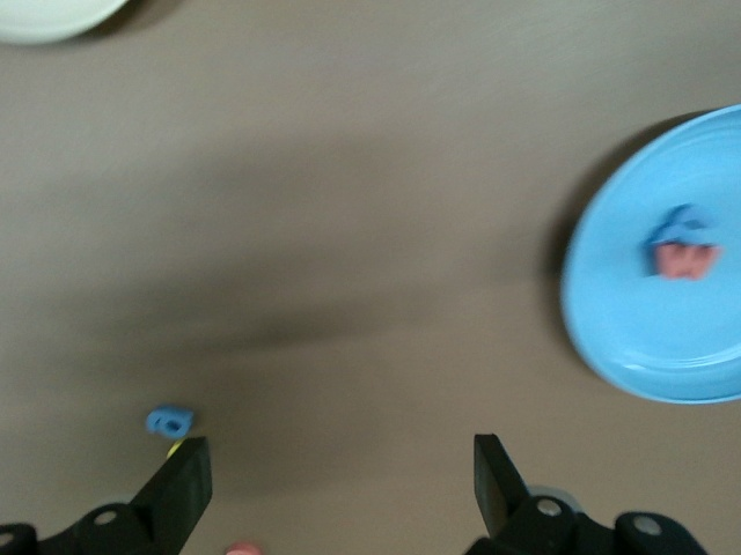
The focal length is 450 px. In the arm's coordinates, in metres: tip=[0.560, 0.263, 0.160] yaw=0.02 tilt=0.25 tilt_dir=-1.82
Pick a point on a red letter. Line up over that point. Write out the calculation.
Red letter: pixel (684, 249)
Spot straight below the gripper: (370, 282)
Error right in the image ≈ 0.200 m
Error up in the image ≈ 0.031 m
Image right, in the arm's axes = (cos(yaw), sin(yaw)) = (cos(0.02), sin(0.02)) = (1.000, 0.020)
Image up, in the arm's axes = (-sin(yaw), cos(yaw)) = (-0.020, 1.000)
Move = error right * image right + error up * image up = 0.200 * (1.000, 0.020) + 0.031 * (-0.020, 1.000) = (0.199, 0.035) m
Goal = tip + move = (0.560, 0.263) + (0.199, 0.035) = (0.759, 0.298) m
Distance to move = sqrt(0.199^2 + 0.035^2) = 0.202 m
Lined up already (within 0.02 m)? 0.202 >= 0.02, so no
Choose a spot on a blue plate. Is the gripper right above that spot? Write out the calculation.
Blue plate: pixel (624, 313)
Spot straight below the gripper: (370, 282)
Error right in the image ≈ 0.176 m
Error up in the image ≈ -0.020 m
Image right, in the arm's axes = (cos(yaw), sin(yaw)) = (cos(0.02), sin(0.02)) = (1.000, 0.020)
Image up, in the arm's axes = (-sin(yaw), cos(yaw)) = (-0.020, 1.000)
Move = error right * image right + error up * image up = 0.176 * (1.000, 0.020) + (-0.020) * (-0.020, 1.000) = (0.176, -0.016) m
Goal = tip + move = (0.560, 0.263) + (0.176, -0.016) = (0.736, 0.247) m
Distance to move = sqrt(0.176^2 + (-0.016)^2) = 0.177 m
Lined up (within 0.02 m)? 0.177 >= 0.02, so no
